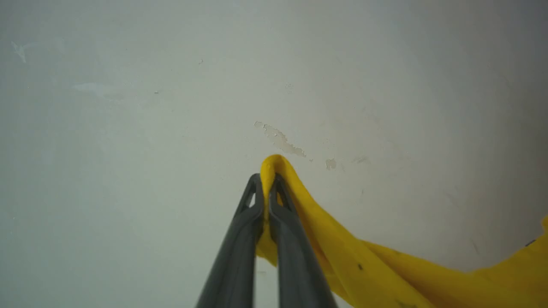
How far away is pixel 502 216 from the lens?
0.30 meters

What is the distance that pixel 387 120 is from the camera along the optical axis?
32.3cm

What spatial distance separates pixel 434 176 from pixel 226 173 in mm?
300

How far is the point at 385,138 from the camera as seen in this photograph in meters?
0.32

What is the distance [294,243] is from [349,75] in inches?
12.43

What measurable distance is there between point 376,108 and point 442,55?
0.473 ft

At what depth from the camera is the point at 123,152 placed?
0.899 ft

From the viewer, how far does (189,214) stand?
27.9 centimetres

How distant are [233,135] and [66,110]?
0.704 feet

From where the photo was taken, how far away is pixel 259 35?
0.31m

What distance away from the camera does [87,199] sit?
0.861 feet

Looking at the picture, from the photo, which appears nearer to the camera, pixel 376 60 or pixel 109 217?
pixel 109 217

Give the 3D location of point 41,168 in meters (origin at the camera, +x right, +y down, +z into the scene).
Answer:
(-0.293, 0.027, 0.256)

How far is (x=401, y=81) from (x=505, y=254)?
1.017 feet

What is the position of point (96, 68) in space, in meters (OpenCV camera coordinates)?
(-0.232, -0.105, 0.273)

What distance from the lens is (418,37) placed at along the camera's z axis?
0.33 meters

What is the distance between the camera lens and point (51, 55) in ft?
0.87

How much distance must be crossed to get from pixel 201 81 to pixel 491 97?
1.446 feet

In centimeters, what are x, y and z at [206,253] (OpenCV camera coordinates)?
(-8.5, 13.8, 27.7)
